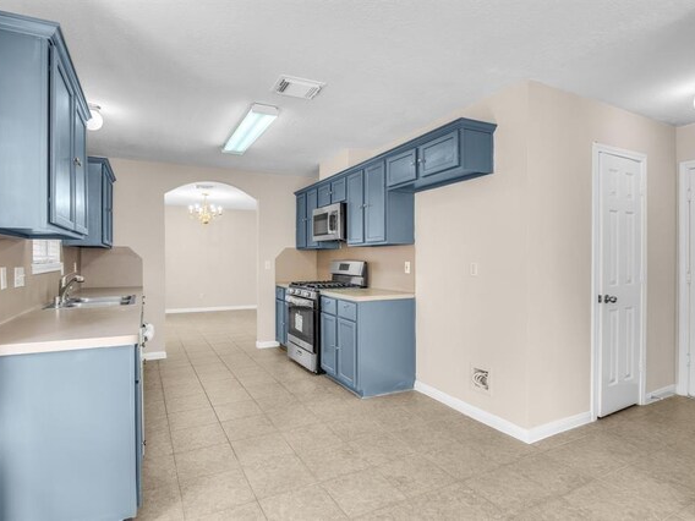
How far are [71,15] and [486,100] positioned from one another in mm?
2663

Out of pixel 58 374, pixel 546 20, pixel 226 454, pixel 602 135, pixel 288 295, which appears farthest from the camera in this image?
pixel 288 295

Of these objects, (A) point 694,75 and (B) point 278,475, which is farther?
(A) point 694,75

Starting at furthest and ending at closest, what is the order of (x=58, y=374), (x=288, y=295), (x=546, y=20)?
1. (x=288, y=295)
2. (x=546, y=20)
3. (x=58, y=374)

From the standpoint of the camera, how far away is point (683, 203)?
12.3ft

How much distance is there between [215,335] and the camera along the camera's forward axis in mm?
6487

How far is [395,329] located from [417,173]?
1433mm

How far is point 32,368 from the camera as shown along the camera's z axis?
1.69 meters

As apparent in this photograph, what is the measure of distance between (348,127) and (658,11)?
7.69ft

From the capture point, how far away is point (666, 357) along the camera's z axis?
3755 millimetres

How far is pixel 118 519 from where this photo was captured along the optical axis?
5.96 feet

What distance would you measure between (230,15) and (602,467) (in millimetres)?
3259

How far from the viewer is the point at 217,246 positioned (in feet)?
31.4

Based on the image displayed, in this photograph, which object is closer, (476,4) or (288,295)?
(476,4)

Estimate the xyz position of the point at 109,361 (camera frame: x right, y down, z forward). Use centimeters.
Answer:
(-107, 46, 180)

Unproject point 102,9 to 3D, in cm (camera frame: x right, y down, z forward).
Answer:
(-120, -123, 194)

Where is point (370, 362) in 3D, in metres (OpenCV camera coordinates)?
(0.20, 0.92, 3.65)

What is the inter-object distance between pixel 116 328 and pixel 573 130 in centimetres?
324

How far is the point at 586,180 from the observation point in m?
3.08

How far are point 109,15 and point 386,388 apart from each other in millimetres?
3337

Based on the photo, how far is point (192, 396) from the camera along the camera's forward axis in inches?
143

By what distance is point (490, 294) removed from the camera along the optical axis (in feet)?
10.0
